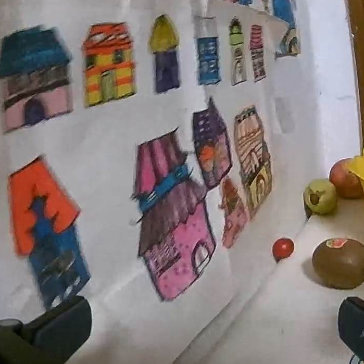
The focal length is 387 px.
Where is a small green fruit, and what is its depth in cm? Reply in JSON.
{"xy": [320, 196], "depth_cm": 54.6}
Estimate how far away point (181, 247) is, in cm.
28.2
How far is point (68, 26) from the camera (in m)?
0.181
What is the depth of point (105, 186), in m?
0.220
